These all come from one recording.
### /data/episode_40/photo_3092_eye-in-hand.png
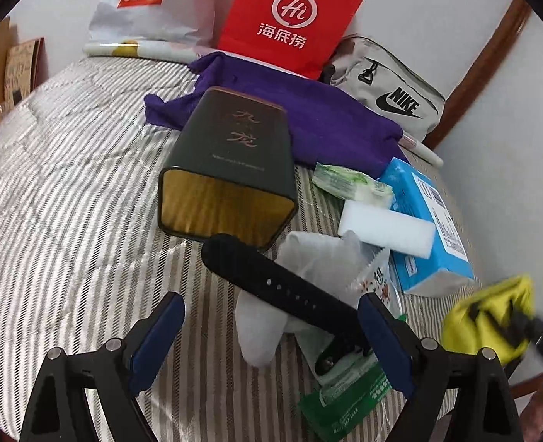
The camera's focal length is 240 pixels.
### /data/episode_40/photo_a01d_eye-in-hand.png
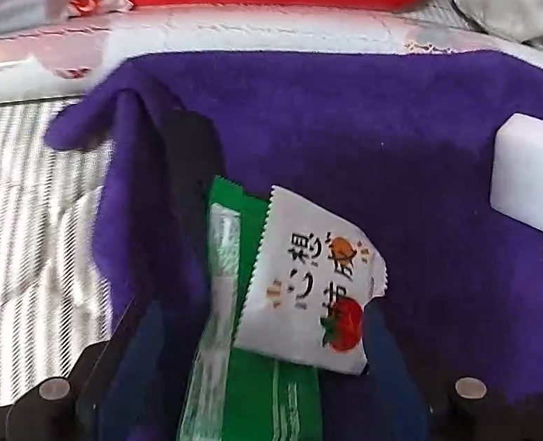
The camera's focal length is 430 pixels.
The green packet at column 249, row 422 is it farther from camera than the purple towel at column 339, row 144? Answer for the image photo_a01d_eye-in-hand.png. no
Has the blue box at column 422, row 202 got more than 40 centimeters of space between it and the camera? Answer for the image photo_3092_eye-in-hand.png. no
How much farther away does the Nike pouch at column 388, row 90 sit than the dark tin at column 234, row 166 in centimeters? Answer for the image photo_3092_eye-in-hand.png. Something like 30.1 centimeters.
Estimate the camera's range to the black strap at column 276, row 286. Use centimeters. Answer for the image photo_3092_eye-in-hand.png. Its depth is about 11.5 centimeters.
